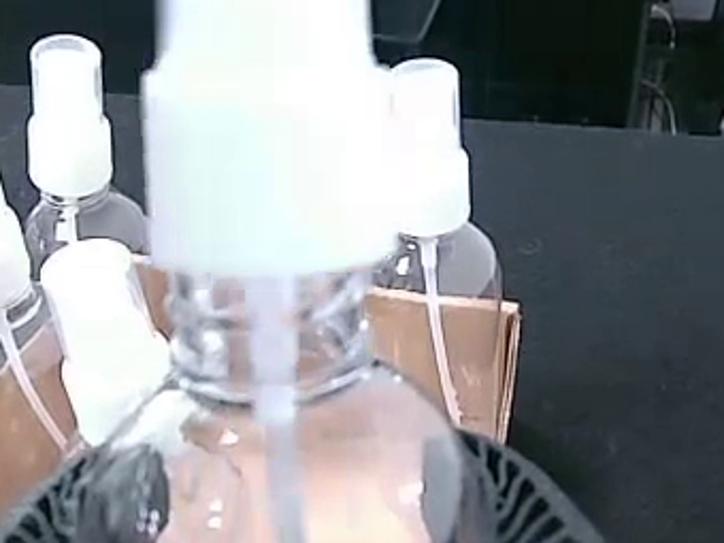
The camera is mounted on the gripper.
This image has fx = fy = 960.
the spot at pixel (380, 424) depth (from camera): 10.6 centimetres
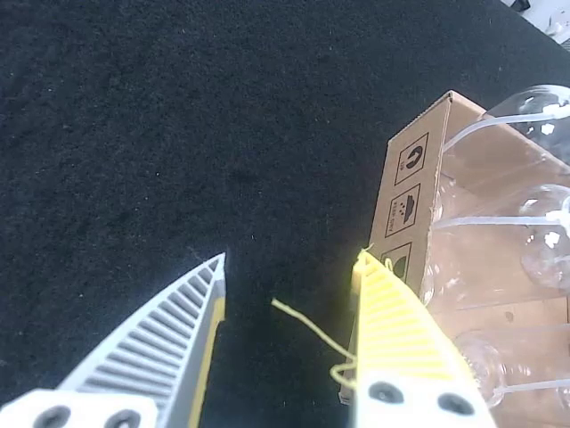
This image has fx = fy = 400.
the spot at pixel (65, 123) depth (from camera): 17.3 centimetres
